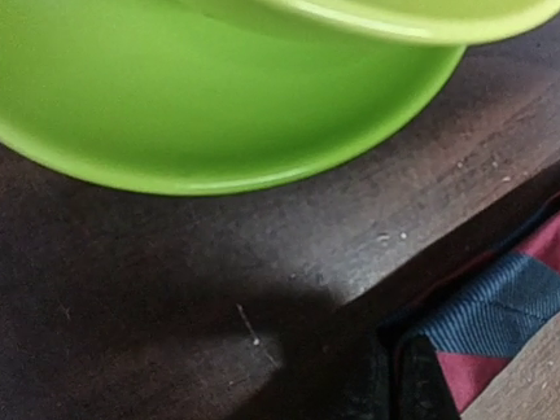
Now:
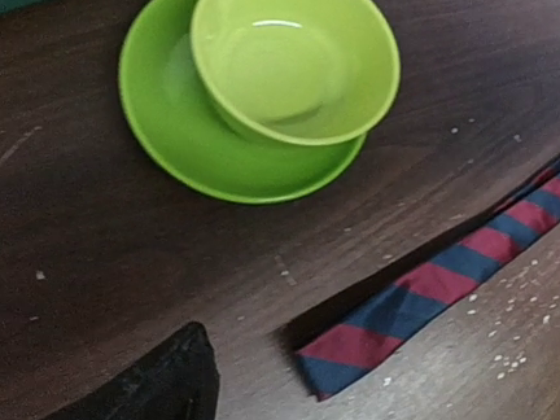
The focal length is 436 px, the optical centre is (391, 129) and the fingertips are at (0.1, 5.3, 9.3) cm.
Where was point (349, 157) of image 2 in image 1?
[436, 80]
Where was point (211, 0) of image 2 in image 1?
out of view
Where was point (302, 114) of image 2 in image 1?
out of view
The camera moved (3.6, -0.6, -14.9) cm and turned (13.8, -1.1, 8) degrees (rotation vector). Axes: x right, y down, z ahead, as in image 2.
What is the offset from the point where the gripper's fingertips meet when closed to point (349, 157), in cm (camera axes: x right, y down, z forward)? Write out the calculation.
In image 1: (436, 80)
Lens distortion: small
Corrected for the turn = (436, 80) rotated by (-13.8, 1.1, -8) degrees = (445, 179)
Parallax in x = 445 - 349 = 96 px
Pixels from centre = 445 - 391 = 54 px
Depth = (focal length * move right - pixels from centre * move ahead) / parallax = (436 * 3.6 - 54 * (-14.9)) / 96 = (1569.6 - (-804.6)) / 96 = 2374.2 / 96 = 24.7 cm
Right of the camera = (x - centre x) * depth / focal length = (349 - 391) * 24.7 / 436 = -2.4 cm
Down from the camera = (y - centre y) * depth / focal length = (157 - 129) * 24.7 / 436 = 1.6 cm
Offset = (right, down, depth) - fingertips = (-2.4, 1.6, 24.7) - (0.1, 5.3, 9.3) = (-2.5, -3.7, 15.4) cm
Between the fingers? no
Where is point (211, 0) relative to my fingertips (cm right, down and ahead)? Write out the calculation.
In image 1: out of view, so can't triangulate
Depth ≈ 20.5 cm
Right of the camera ≈ -9.2 cm
Down from the camera ≈ -6.6 cm
Offset = (right, down, depth) - fingertips = (-9.2, -6.6, 20.5) - (0.1, 5.3, 9.3) = (-9.3, -11.9, 11.2) cm
Between the fingers? no
